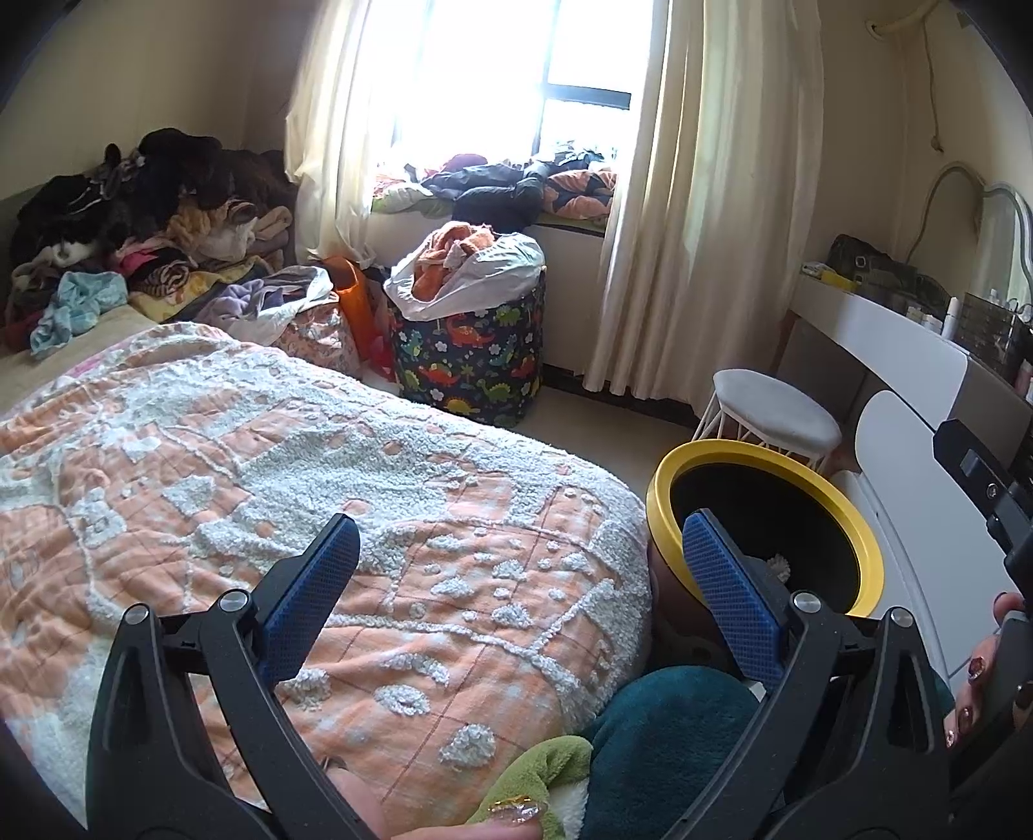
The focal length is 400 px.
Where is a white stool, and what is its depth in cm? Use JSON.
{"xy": [769, 409], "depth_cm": 71.8}
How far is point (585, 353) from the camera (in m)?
1.46
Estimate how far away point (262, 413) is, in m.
0.35
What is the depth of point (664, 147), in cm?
96.6
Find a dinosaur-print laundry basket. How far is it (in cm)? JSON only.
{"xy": [475, 366], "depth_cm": 117.8}
